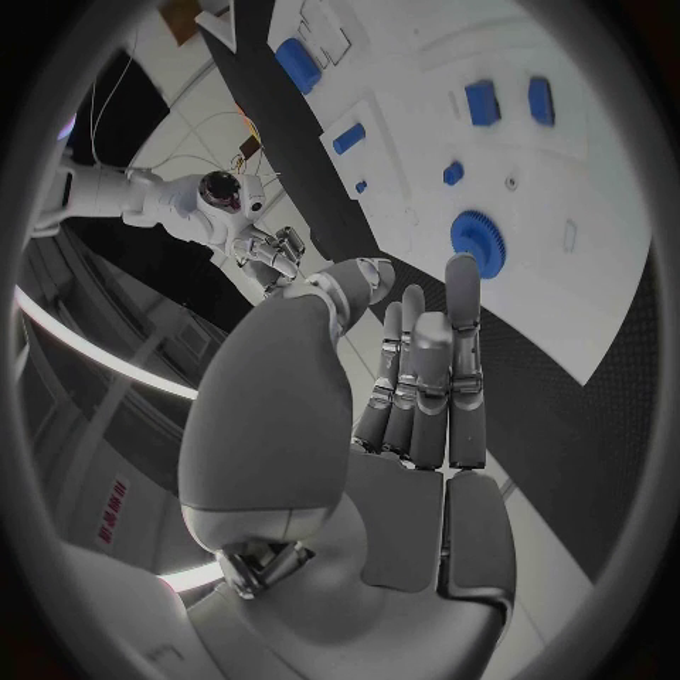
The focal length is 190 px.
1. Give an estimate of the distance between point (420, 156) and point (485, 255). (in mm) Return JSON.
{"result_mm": 100}
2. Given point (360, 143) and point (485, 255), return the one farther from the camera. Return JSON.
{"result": "point (360, 143)"}
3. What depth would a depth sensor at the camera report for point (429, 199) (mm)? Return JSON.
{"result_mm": 179}
